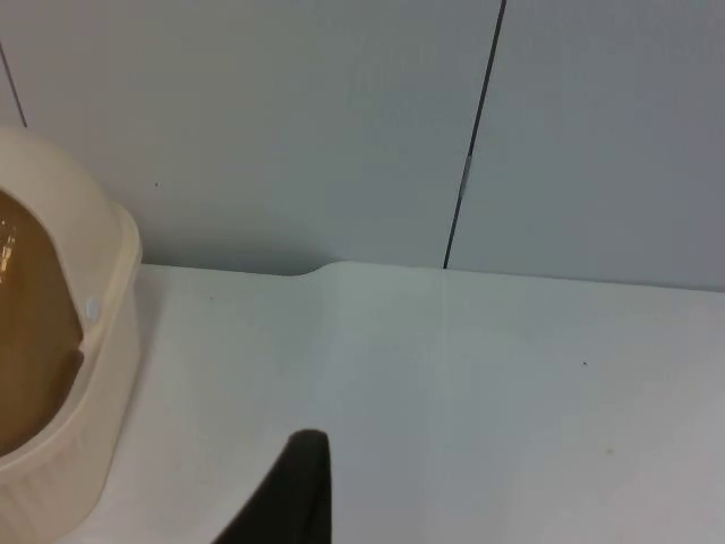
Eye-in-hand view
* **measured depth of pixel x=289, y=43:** 22.0 in
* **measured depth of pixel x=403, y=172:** 25.6 in
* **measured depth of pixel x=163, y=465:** 21.9 in
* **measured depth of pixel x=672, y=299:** 29.0 in
